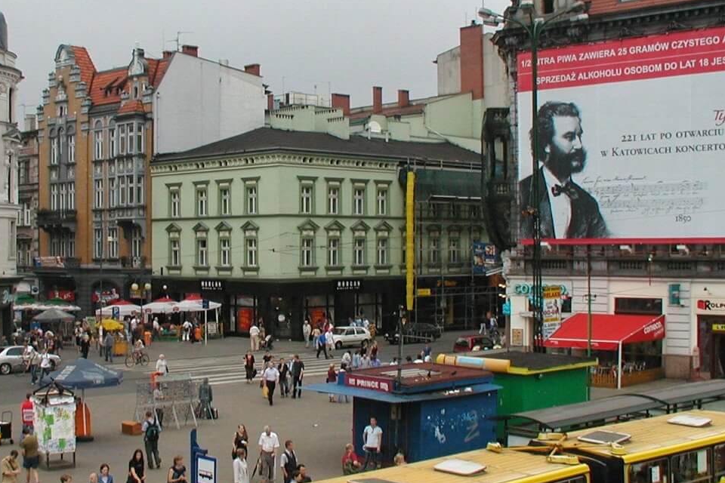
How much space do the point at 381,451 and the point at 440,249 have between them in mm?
47087

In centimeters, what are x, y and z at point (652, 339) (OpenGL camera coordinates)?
(1209, -415, -4437)

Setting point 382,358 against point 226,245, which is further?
point 226,245

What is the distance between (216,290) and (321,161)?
10.4 meters

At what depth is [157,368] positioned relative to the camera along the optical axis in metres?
41.3

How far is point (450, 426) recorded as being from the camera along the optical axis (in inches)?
994

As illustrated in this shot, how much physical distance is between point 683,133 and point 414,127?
3654 centimetres

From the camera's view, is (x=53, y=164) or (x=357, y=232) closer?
(x=357, y=232)

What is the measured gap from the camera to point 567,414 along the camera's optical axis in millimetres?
20527

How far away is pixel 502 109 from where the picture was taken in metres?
52.9

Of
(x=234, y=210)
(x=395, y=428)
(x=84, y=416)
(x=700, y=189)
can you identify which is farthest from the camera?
(x=234, y=210)

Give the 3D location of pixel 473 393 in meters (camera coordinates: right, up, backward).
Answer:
(2.73, -3.76, -25.80)

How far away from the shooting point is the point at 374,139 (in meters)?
73.8

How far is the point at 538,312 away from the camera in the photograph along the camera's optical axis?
1208 inches

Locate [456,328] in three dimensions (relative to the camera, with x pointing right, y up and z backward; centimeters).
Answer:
(640, -598, -7162)

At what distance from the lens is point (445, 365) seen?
2752cm

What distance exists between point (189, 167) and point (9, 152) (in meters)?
16.0

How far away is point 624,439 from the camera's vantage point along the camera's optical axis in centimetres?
1674

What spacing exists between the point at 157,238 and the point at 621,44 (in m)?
35.1

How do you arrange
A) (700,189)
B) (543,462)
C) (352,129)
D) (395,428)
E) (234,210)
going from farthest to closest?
(352,129), (234,210), (700,189), (395,428), (543,462)

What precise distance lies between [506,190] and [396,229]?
17222mm

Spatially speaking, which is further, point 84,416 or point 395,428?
point 84,416

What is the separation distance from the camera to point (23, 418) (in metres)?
27.5
